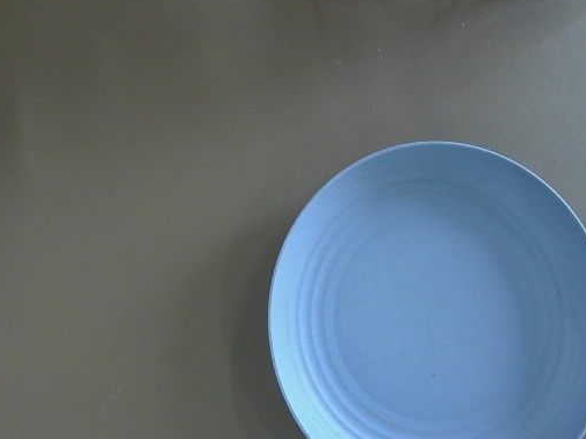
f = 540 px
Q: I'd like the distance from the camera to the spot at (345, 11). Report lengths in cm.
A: Roughly 38.3 cm.
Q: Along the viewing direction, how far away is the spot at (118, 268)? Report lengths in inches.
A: Somewhere near 13.1 in.
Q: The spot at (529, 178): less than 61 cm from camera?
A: Yes
